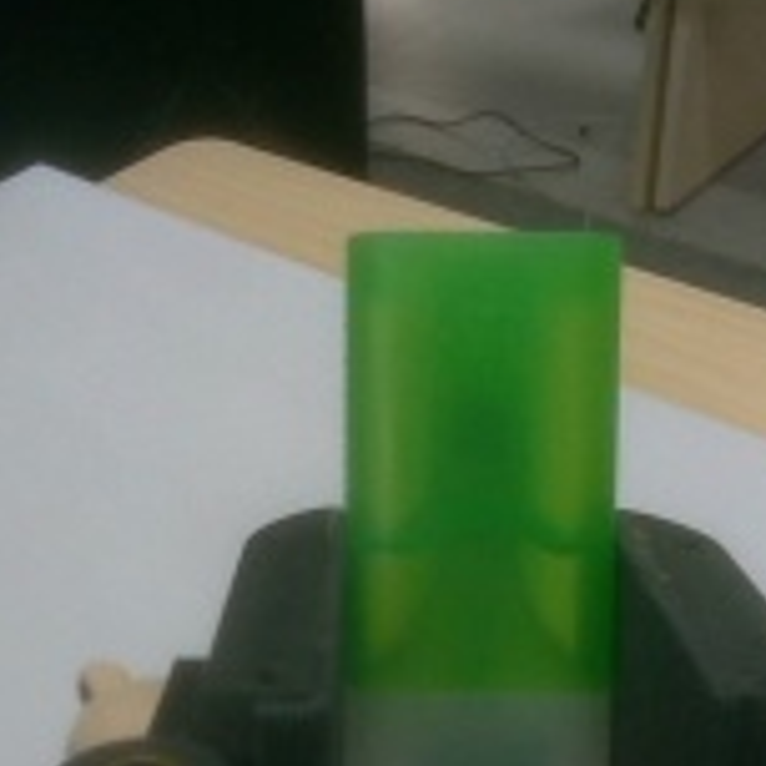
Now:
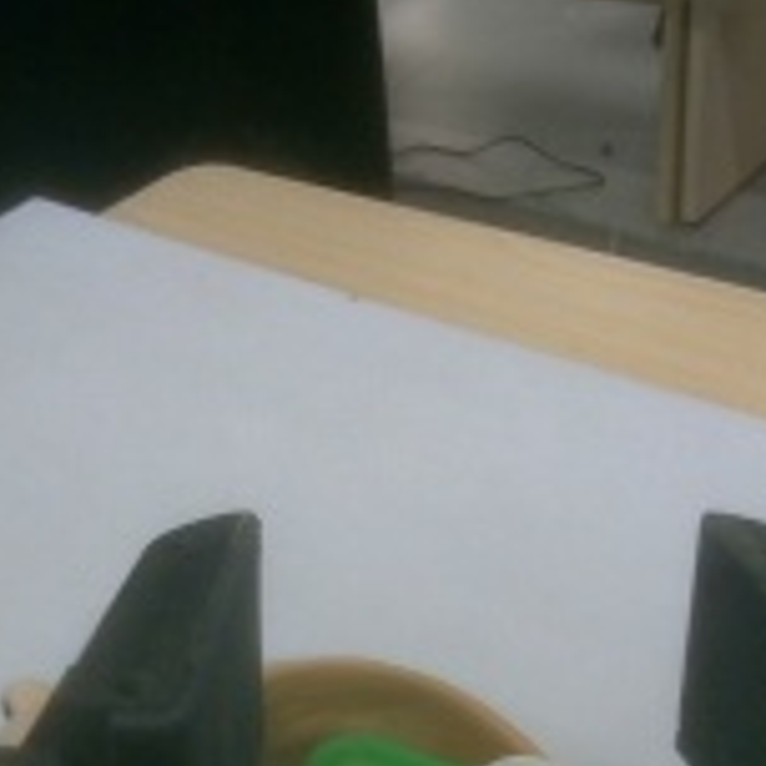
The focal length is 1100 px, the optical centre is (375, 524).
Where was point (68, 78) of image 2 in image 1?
[55, 32]
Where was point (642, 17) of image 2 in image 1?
[625, 1]
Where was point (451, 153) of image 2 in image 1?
[427, 124]
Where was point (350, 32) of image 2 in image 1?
[338, 0]
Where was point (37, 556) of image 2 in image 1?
[47, 529]
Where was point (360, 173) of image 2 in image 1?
[340, 143]
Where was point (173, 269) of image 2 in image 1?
[176, 247]
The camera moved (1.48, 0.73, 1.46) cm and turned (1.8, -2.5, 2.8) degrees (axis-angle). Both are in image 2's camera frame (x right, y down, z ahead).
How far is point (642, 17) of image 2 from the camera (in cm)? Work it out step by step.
Match in image 1: (625, 1)
Lens distortion: small
Without the rotation = (625, 1) rotated by (-1.8, 2.5, -2.8) degrees = (647, 25)
Disparity in y = 25 − 17 = 8 px, too small to triangulate
Estimated depth ≈ 239.4 cm
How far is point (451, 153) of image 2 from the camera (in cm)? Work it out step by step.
Match in image 1: (427, 124)
Lens distortion: small
Without the rotation = (427, 124) rotated by (-1.8, 2.5, -2.8) degrees = (456, 159)
Disparity in y = 159 − 153 = 6 px, too small to triangulate
Estimated depth ≈ 203.5 cm
